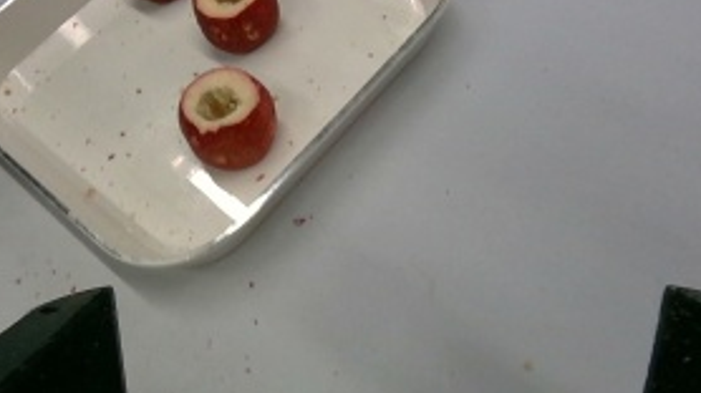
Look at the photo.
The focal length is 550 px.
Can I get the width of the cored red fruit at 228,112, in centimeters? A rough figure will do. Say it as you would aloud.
three centimetres
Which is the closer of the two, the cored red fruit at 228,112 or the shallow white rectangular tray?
the cored red fruit
